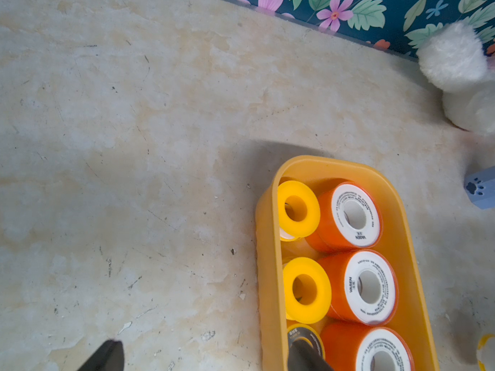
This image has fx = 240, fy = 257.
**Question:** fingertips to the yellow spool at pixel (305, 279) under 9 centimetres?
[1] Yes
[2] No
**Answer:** 2

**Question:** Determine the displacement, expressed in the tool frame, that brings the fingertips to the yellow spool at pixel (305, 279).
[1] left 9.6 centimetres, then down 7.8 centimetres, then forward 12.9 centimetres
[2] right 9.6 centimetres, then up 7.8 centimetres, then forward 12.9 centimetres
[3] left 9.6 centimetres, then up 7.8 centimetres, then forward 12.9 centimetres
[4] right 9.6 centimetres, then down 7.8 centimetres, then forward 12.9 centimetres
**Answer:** 4

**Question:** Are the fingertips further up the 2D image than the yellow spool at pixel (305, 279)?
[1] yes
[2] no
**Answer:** 2

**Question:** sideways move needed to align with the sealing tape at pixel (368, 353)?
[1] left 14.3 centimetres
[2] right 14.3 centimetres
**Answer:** 2

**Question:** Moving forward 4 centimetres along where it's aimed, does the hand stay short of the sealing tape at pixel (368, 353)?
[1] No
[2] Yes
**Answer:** 2

